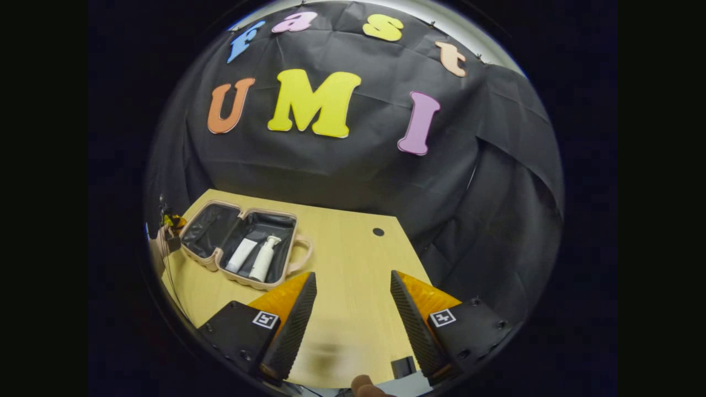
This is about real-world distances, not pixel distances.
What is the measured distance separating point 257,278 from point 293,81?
0.845m

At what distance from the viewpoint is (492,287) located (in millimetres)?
694

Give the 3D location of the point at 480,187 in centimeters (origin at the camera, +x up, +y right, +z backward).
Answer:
(18.1, 75.1, -83.4)

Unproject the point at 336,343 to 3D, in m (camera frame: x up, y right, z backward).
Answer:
(-0.364, -0.033, -0.341)

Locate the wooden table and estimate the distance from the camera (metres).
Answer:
(353,309), 0.449 metres

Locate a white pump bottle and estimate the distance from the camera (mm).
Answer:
(263, 259), 488 mm

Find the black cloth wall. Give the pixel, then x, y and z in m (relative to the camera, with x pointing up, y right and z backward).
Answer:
(469, 231), at (-0.110, 0.714, -0.902)

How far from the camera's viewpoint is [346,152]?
2.383 feet

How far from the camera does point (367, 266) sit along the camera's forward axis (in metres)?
0.612

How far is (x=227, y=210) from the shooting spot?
58.5 centimetres

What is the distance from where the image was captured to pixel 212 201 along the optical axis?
0.600m

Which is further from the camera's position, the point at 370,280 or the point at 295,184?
the point at 295,184

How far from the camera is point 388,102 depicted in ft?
1.979

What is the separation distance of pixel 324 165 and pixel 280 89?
0.462m

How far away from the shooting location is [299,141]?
0.699m

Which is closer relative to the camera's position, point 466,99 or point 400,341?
point 400,341

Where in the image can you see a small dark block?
(404, 366)

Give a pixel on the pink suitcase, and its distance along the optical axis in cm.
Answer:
(220, 263), 40.7 cm

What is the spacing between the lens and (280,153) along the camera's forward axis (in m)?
0.720

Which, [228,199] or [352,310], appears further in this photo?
[228,199]

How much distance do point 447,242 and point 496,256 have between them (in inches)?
14.41

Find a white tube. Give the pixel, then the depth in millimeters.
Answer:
(241, 255), 485 millimeters

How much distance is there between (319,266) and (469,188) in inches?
37.59
